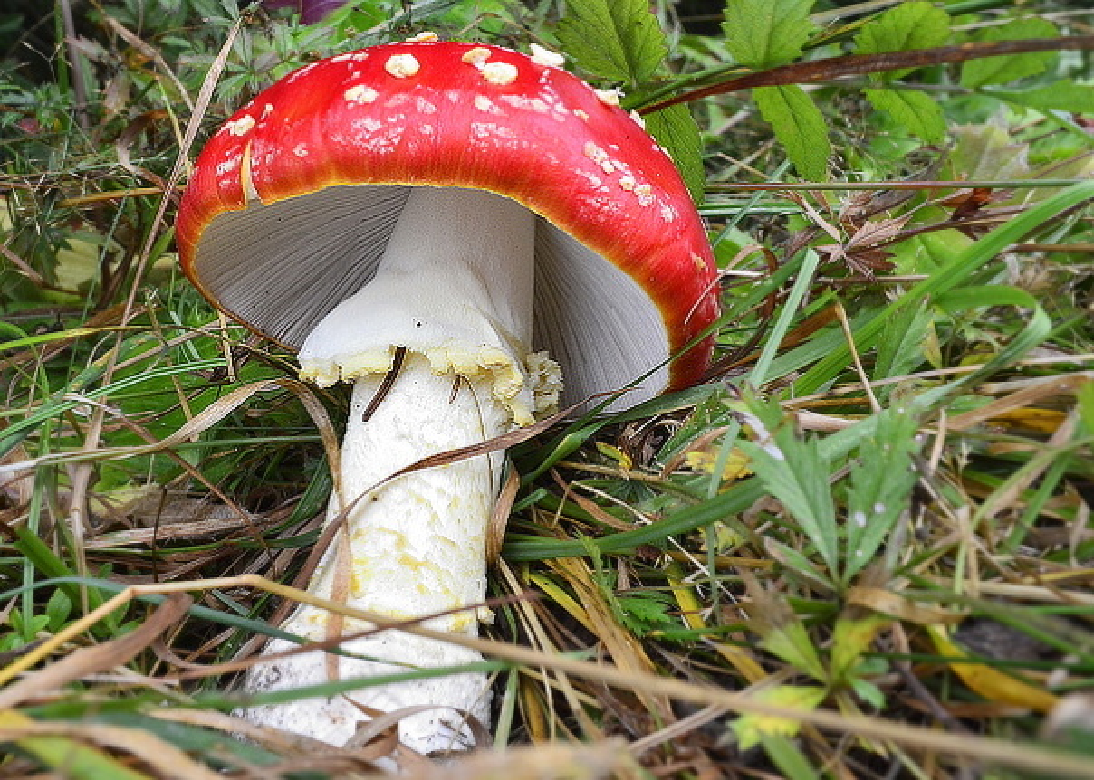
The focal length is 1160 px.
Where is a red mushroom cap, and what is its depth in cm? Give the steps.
Pixel: (464, 151)
Endpoints: (198, 161), (703, 237)
Size in the image = sqrt((703 - 198)**2 + (237 - 161)**2) = 511 px
Actual size ~ 11.2 cm
Distance from the camera = focal length * actual size / size in the image = 1160 * 11.2 / 511 = 25.4 cm
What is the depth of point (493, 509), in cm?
28.7
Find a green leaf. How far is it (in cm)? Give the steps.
Pixel: (794, 476)
Endpoints: (754, 400), (837, 569)
Size in the image = sqrt((837 - 754)**2 + (569 - 400)**2) = 188 px
Actual size ~ 3.6 cm
Distance from the camera = focal length * actual size / size in the image = 1160 * 3.6 / 188 = 22.2 cm
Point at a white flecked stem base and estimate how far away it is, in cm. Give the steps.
Pixel: (401, 563)
Endpoints: (339, 744), (448, 375)
Size in the image = sqrt((448 - 339)**2 + (744 - 375)**2) = 385 px
Actual size ~ 8.9 cm
Distance from the camera = focal length * actual size / size in the image = 1160 * 8.9 / 385 = 26.8 cm
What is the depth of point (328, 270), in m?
0.337
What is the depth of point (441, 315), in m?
0.276
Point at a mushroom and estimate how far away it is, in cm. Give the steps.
Pixel: (437, 319)
Endpoints: (404, 742), (480, 47)
Size in the image = sqrt((480 - 404)**2 + (742 - 47)**2) = 699 px
Actual size ~ 16.5 cm
Distance from the camera = focal length * actual size / size in the image = 1160 * 16.5 / 699 = 27.4 cm
